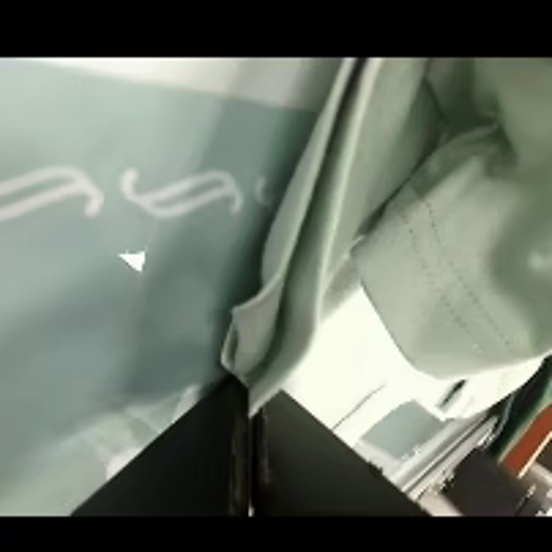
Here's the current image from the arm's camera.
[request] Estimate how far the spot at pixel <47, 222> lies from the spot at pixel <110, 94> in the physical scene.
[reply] Just about 22 mm.
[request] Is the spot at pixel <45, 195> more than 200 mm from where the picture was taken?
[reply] no
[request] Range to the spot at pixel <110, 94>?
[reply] 98 mm, roughly.
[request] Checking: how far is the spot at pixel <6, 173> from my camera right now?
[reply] Somewhere near 93 mm.
